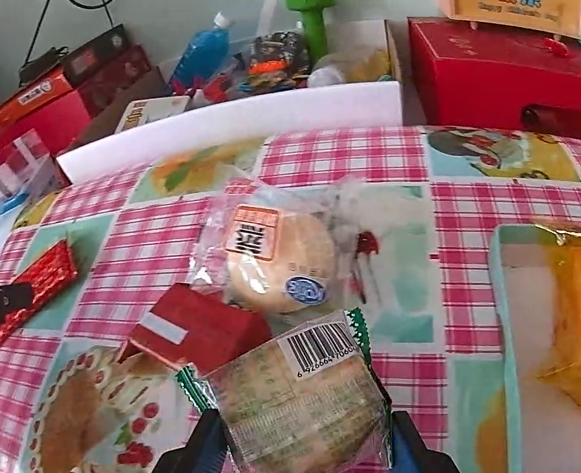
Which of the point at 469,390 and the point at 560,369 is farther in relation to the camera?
the point at 469,390

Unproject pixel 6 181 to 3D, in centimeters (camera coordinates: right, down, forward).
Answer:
(-44.1, -11.5, 46.1)

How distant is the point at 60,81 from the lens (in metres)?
0.464

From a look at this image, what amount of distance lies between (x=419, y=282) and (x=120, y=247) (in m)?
0.222

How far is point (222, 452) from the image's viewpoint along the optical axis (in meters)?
0.102

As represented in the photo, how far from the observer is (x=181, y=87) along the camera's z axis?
0.528 meters

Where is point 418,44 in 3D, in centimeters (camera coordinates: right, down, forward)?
(15.9, -25.9, 42.2)

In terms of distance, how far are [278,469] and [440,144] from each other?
25.0 cm

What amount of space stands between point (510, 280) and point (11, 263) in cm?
43.6

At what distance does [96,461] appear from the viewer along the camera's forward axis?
15.5 centimetres

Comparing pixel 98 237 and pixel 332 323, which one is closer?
pixel 332 323

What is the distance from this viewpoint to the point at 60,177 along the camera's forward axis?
56.1cm

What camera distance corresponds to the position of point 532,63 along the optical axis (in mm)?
307

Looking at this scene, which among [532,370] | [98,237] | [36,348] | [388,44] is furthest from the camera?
[388,44]

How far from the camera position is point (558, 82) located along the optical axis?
295 millimetres

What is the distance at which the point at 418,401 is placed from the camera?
148 mm

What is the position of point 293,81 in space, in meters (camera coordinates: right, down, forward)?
(0.002, -0.214, 0.482)

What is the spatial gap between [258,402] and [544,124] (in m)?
0.390

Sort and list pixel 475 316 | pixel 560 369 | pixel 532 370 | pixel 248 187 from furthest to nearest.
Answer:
1. pixel 248 187
2. pixel 475 316
3. pixel 532 370
4. pixel 560 369

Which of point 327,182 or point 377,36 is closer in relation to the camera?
point 327,182

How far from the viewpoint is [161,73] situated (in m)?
0.638

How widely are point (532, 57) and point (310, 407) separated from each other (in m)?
0.431

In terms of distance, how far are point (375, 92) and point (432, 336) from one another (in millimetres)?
225
